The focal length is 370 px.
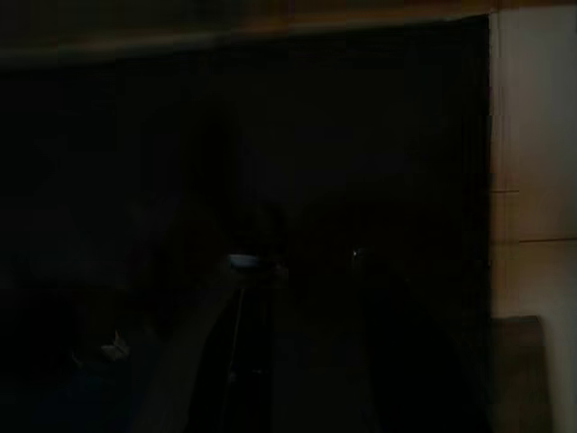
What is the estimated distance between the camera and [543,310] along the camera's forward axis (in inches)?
24.87

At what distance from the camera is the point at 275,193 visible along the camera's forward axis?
0.64m

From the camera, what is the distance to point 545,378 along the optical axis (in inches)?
25.01

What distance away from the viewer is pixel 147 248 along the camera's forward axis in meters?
0.66

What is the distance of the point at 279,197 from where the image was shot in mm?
635

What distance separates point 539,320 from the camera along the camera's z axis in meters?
0.63

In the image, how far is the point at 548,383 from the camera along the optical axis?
0.64 metres
